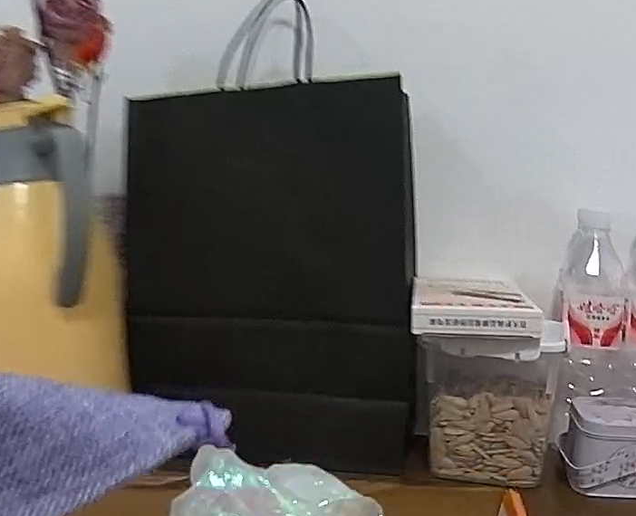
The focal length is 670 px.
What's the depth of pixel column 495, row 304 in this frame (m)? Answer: 0.490 m
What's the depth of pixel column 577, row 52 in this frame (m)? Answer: 0.587 m
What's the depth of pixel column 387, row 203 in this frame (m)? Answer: 0.519 m
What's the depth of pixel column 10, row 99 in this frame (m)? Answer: 0.512 m
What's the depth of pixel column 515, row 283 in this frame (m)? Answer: 0.618 m
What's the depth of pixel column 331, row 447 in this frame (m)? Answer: 0.544 m
